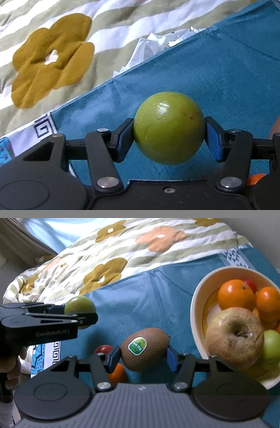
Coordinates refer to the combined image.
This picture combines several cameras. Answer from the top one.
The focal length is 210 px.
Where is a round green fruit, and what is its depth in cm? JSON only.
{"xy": [169, 127], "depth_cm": 12.5}
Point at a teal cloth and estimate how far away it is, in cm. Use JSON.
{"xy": [201, 63], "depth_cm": 25.6}
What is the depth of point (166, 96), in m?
0.137
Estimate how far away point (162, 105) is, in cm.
13.2
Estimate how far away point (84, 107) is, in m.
0.218
